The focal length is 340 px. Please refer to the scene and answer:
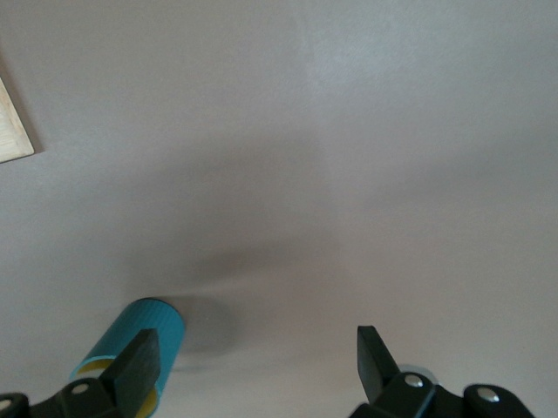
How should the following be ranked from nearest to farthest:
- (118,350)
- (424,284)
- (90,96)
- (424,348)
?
(118,350)
(90,96)
(424,284)
(424,348)

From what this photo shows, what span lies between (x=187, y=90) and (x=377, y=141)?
7.47 inches

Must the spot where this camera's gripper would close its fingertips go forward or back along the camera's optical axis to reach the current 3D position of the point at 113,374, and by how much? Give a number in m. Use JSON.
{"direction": "back", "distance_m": 0.050}

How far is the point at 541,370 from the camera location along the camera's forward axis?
0.409 meters

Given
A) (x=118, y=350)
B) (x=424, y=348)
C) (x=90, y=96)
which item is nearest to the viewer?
(x=118, y=350)

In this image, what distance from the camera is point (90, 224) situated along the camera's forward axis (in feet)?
1.166

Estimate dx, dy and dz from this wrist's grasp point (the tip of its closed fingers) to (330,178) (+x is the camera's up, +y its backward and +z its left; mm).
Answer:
(92, -177, -60)

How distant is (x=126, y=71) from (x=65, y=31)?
6.2 centimetres

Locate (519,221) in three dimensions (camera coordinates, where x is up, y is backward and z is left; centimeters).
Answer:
(-1.2, -35.4, -25.2)

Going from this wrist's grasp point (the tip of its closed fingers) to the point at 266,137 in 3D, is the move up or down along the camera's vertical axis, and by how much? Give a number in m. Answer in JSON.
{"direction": "up", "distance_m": 0.131}

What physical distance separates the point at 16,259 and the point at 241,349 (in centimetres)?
27.0

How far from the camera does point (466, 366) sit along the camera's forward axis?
40.8 centimetres

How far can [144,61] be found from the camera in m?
0.310

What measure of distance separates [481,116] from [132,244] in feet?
1.241

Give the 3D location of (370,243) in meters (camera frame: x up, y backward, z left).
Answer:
(-0.035, -0.361, -0.095)

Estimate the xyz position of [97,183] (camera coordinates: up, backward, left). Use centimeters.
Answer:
(2.8, -34.3, 18.8)

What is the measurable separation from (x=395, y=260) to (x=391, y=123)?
0.481 feet

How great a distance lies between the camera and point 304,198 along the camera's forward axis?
1.138 feet

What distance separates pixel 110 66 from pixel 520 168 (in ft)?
1.353

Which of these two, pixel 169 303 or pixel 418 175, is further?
pixel 169 303

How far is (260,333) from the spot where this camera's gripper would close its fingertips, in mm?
245

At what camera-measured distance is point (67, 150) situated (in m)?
0.333

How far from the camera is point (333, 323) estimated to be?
0.390 metres

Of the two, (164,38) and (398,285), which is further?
(398,285)

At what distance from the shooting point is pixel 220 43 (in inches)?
12.01

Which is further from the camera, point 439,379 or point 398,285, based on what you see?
point 439,379

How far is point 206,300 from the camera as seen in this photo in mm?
381
